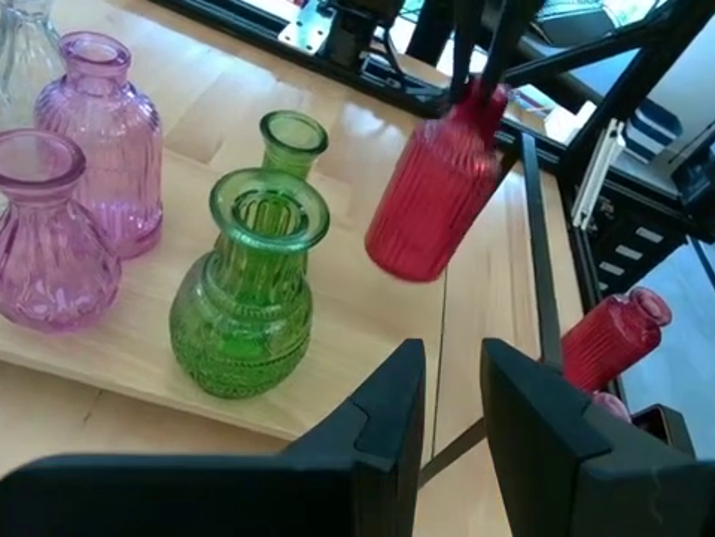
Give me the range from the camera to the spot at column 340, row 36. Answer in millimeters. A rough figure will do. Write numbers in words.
six hundred thirty-nine millimetres

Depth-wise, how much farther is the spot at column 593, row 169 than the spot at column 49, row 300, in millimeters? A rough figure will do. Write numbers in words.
three hundred seventy-seven millimetres

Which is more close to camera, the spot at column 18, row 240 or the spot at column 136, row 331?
the spot at column 18, row 240

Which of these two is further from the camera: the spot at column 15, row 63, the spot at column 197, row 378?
the spot at column 15, row 63

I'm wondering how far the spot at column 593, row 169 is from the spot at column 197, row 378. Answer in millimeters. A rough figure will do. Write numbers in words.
five hundred seventy-eight millimetres

